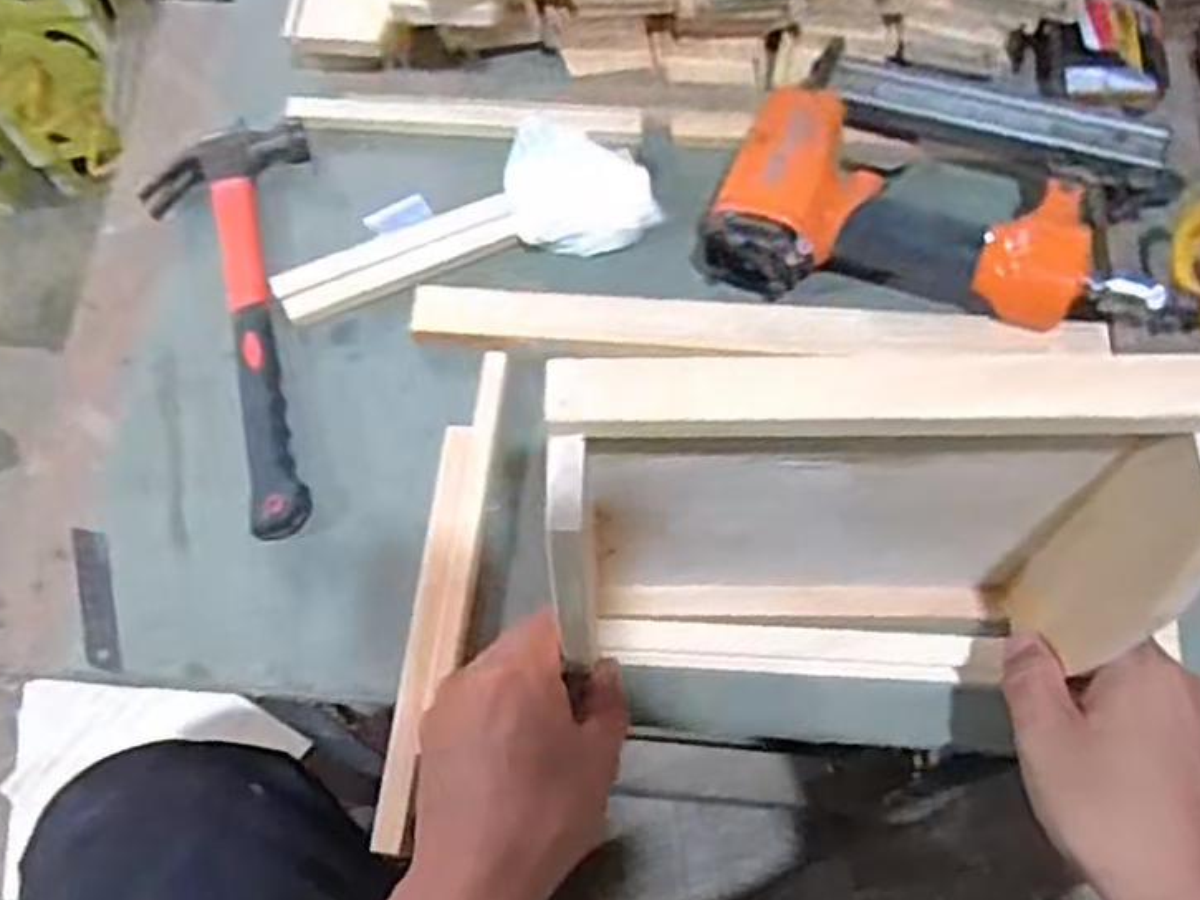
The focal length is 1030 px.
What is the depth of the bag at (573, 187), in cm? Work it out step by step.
Opposite edges: (502, 187), (653, 187)
Real size across the view ≈ 8.8 cm
Size in pixels = 653 − 502 = 151 px
Depth = focal length × real size ÷ size in pixels = 1030 × 8.8 ÷ 151 = 60.0 cm
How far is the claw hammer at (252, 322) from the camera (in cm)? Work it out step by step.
Opposite edges: (249, 127), (254, 538)
Real size across the view ≈ 23.7 cm
Size in pixels = √((254 − 249)² + (538 − 127)²) = 411 px
Depth = focal length × real size ÷ size in pixels = 1030 × 23.7 ÷ 411 = 59.4 cm
